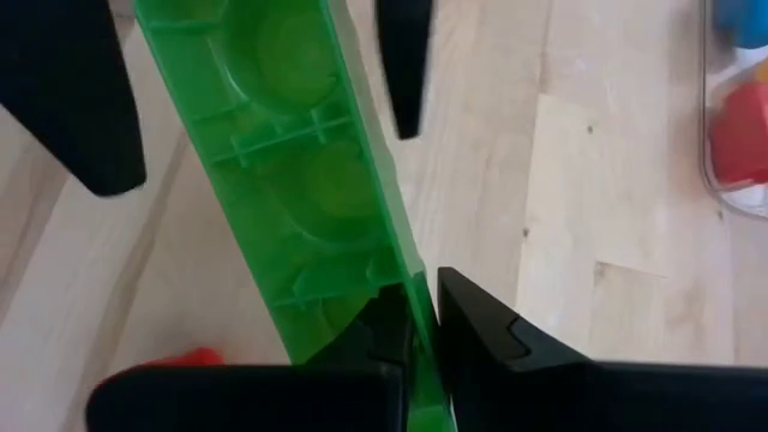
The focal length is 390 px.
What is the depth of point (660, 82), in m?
0.263
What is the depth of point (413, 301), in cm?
8.1
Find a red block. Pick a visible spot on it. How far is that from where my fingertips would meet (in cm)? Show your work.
Where the fingertips would meet: at (425, 283), depth ≈ 10.9 cm
Red block: at (739, 124), depth ≈ 23.8 cm
Ahead = object depth - fingertip depth = 23.8 - 10.9 = 12.9 cm
Right of the fingertips ≈ 20.8 cm
Down from the fingertips ≈ -7.7 cm
Straight-line distance = √(ahead² + right² + down²) = √(12.9² + 20.8² + (-7.7)²) = 25.7 cm
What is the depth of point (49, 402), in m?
0.164
